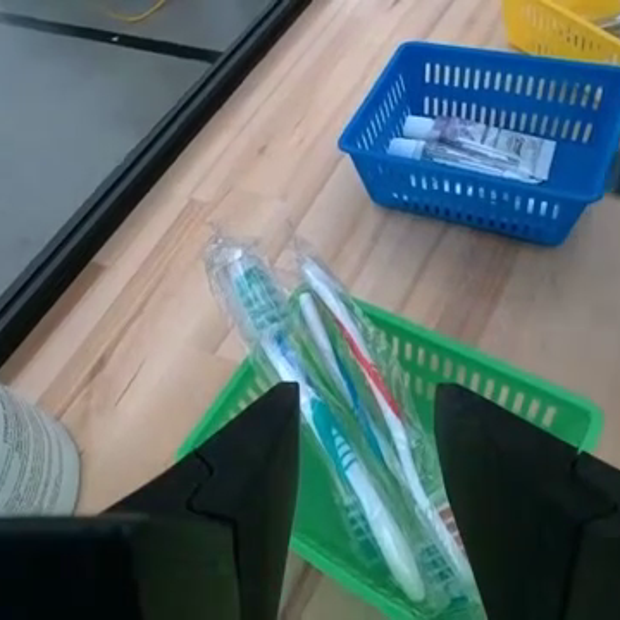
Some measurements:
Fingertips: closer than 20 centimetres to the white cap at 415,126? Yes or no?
No
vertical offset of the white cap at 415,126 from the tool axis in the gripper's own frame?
4.6 centimetres up
